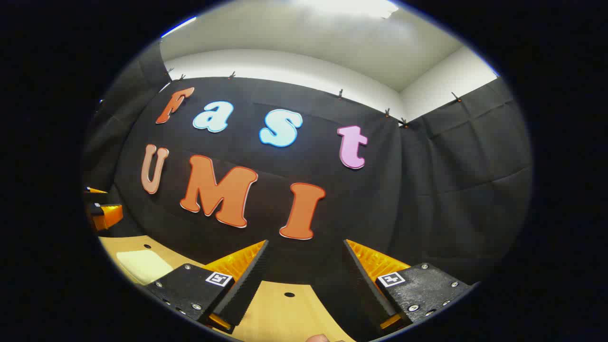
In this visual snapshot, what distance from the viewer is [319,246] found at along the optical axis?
67.1 cm

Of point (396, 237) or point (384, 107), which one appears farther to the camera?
point (384, 107)

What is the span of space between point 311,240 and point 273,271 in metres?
0.277

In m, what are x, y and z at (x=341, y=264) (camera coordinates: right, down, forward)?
(0.190, 0.542, 0.679)

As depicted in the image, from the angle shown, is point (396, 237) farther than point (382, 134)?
No

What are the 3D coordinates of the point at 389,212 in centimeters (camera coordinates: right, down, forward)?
(47.3, 23.5, 74.6)

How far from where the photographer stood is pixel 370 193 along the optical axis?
763 millimetres

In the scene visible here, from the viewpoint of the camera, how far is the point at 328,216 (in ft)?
2.290

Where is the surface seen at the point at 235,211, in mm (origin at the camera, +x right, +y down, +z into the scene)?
(-310, 177, 600)

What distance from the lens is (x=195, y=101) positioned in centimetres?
59.5

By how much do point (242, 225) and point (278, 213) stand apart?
6.85 inches

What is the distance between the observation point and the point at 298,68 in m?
1.429

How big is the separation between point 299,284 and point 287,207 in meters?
0.512

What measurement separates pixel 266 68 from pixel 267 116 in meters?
1.275

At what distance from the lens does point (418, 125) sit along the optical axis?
2.449ft

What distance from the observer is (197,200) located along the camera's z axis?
56.3 cm

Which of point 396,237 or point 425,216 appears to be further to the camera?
point 396,237

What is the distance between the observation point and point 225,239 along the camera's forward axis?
1.889 feet

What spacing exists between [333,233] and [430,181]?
0.600m

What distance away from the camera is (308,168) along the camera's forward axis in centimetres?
70.8

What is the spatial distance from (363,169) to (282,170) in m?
0.425

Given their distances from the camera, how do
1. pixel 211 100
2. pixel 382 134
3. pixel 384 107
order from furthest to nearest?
pixel 384 107
pixel 382 134
pixel 211 100

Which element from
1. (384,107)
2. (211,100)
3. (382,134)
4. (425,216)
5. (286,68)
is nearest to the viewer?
(425,216)
